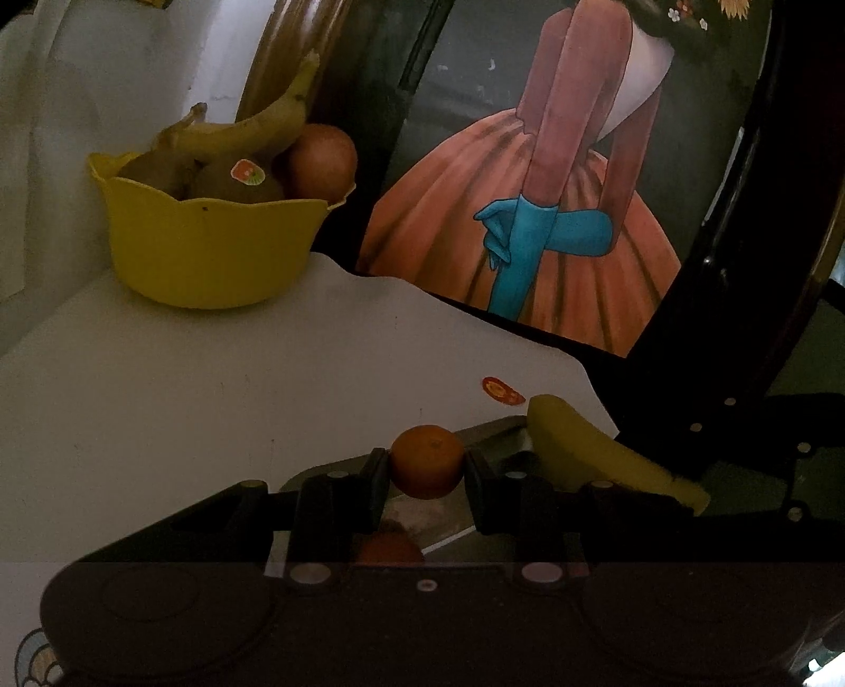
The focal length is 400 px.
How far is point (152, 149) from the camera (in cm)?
25.1
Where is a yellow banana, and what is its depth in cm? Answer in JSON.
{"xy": [271, 130], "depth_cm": 20.6}
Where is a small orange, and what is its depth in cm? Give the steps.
Location: (426, 456)
Edges: (426, 425), (426, 499)
Size in pixels = 499 − 425 = 74 px
Physical size ≈ 3.0 cm
Distance = focal length × physical size ÷ size in pixels = 400 × 3.0 ÷ 74 = 16.2 cm
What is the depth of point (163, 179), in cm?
18.0
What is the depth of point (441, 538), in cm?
17.9
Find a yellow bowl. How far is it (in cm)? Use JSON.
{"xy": [206, 253], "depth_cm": 20.5}
